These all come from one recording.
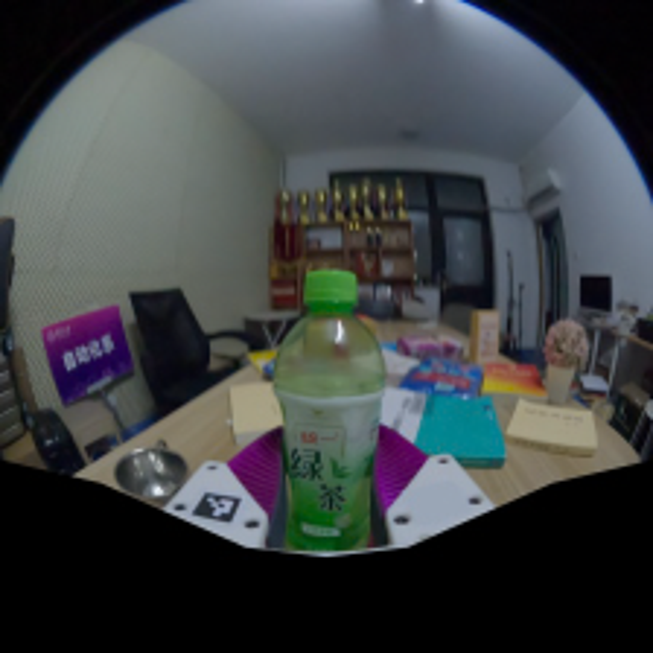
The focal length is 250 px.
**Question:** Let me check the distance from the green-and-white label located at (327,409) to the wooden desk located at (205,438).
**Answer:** 30.4 cm

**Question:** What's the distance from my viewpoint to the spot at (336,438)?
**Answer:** 9.8 cm

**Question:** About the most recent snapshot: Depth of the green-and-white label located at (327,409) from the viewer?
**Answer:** 9.6 cm

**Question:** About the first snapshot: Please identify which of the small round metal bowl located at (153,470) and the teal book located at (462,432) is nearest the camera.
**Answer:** The small round metal bowl

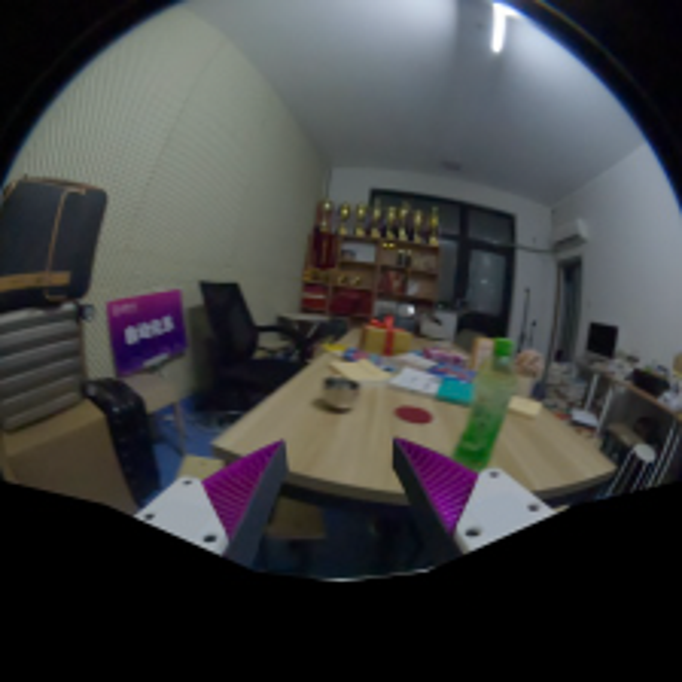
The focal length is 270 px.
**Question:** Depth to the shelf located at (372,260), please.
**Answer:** 338.8 cm

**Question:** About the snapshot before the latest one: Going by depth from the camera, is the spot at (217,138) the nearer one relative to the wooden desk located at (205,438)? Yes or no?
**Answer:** No

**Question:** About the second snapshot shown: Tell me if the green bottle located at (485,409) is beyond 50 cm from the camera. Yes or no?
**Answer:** No

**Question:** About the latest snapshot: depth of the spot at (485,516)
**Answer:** 6.3 cm

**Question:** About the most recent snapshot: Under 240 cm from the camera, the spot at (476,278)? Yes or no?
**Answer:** No

